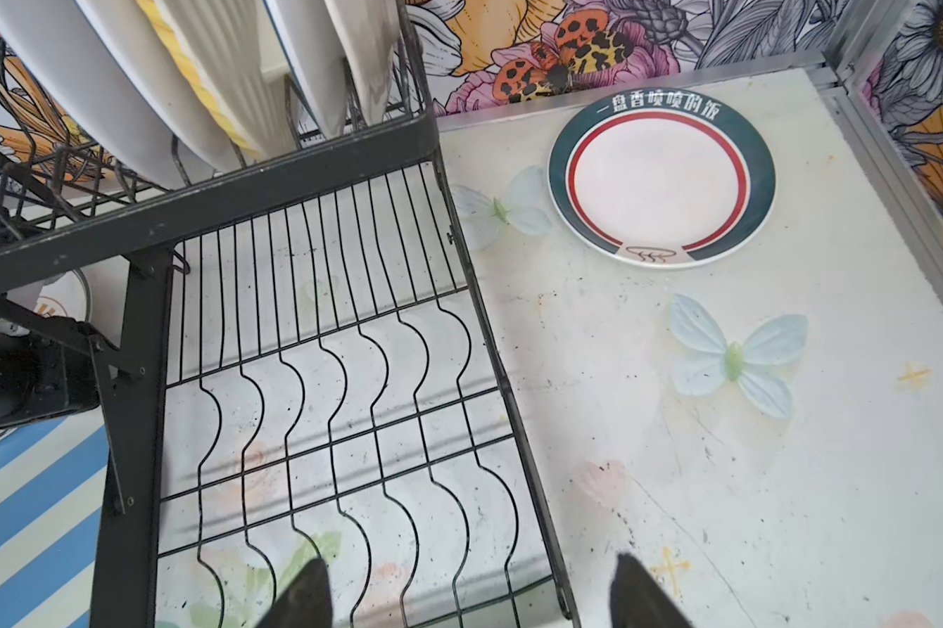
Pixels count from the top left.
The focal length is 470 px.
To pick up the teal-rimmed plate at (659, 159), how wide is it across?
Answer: 7.7 inches
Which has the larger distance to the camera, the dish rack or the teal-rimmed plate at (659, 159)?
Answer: The teal-rimmed plate
